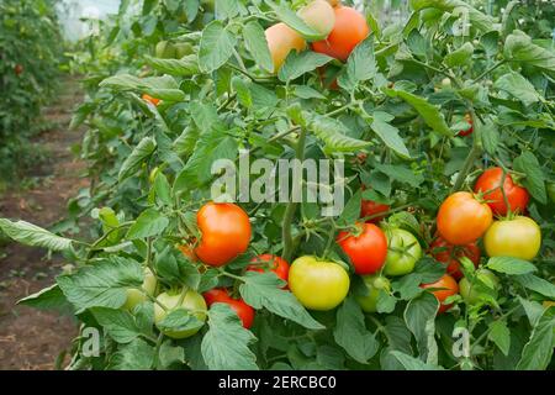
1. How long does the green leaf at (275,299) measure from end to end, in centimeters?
Approximately 11.4 cm.
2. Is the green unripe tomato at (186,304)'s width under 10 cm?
Yes.
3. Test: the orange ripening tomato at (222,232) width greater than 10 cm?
No.
